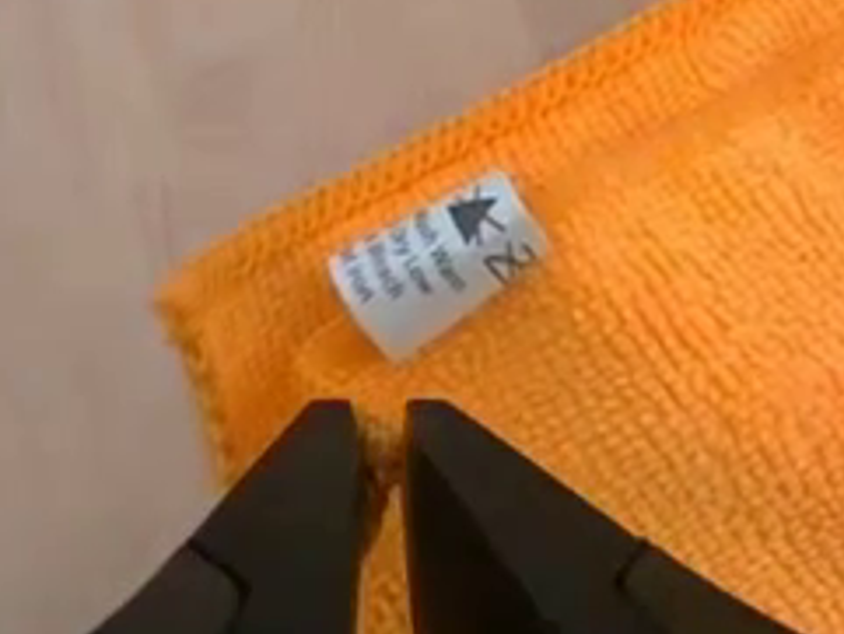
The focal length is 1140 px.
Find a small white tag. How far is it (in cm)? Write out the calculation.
Pixel: (446, 257)
Edges: (356, 316), (524, 208)
Size in pixels = sqrt((524 - 356)^2 + (316 - 208)^2) = 200 px
Real size ≈ 2.1 cm
Depth = focal length * real size / size in pixels = 1140 * 2.1 / 200 = 12.0 cm
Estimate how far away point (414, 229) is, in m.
0.120
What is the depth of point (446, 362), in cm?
12.2
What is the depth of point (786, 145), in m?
0.128
